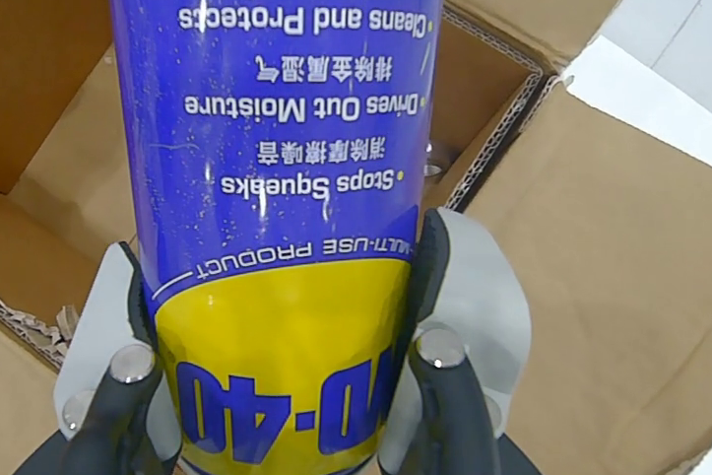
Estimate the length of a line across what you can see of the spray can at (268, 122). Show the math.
Real size ~ 5.6 cm
Opposite edges: (123, 122), (428, 122)
Apparent size = 428 - 123 = 305 px
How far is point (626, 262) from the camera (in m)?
0.183
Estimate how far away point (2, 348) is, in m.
0.218
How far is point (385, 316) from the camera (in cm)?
9.6
